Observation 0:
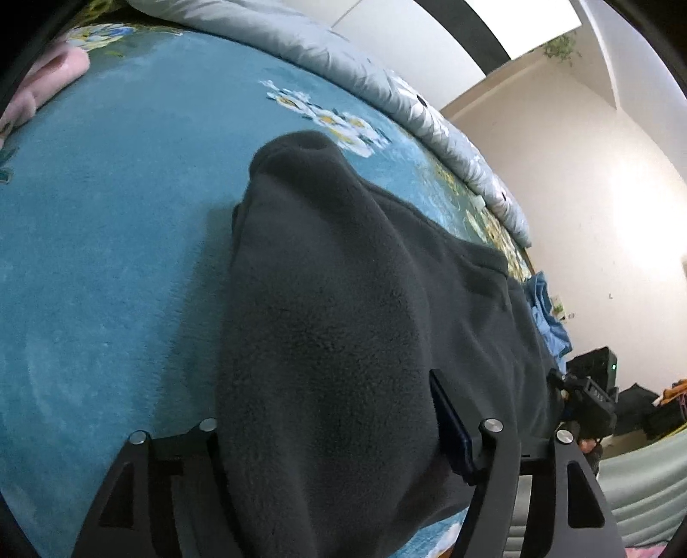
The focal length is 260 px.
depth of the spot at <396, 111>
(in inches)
20 inches
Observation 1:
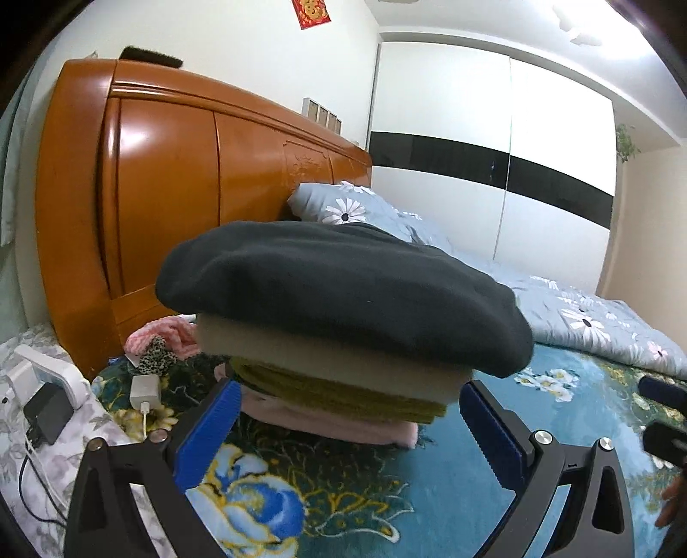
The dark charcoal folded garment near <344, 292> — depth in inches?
9 inches
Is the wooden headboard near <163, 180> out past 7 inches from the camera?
Yes
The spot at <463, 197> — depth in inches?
66 inches
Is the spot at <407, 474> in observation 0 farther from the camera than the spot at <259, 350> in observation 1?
No
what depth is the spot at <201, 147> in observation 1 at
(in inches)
17 inches
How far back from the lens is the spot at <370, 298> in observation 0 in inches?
4 inches
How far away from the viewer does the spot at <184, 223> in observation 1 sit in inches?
18 inches
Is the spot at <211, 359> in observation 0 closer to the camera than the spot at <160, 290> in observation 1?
Yes
